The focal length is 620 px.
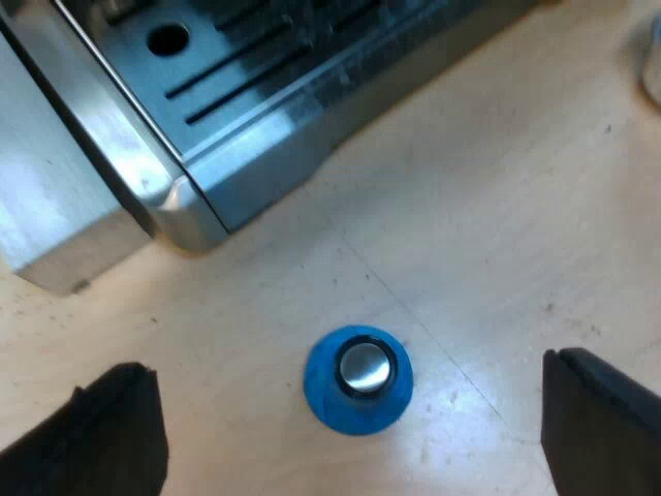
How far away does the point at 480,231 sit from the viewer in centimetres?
31.8

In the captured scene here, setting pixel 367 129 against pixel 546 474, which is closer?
pixel 546 474

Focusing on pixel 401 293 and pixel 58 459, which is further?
pixel 401 293

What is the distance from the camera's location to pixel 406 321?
30.4cm

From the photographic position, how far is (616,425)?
0.096 metres

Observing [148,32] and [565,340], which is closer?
[148,32]

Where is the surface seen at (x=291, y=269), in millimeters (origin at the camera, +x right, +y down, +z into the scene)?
(-23, 3, 309)

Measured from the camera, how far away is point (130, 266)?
12.02 inches

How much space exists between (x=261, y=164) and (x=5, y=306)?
0.141 metres

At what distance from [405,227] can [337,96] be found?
0.252 ft

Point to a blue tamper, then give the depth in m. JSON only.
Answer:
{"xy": [357, 378], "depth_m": 0.228}

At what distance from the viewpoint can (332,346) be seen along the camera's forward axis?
0.916ft

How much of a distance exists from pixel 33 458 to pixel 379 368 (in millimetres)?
158

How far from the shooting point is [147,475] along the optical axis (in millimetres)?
107

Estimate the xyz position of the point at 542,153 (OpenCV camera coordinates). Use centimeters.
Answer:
(10.7, -5.8, 33.1)

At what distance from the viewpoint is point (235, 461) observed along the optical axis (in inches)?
11.20

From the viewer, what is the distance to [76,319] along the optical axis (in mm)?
298

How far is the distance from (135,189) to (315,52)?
0.323ft
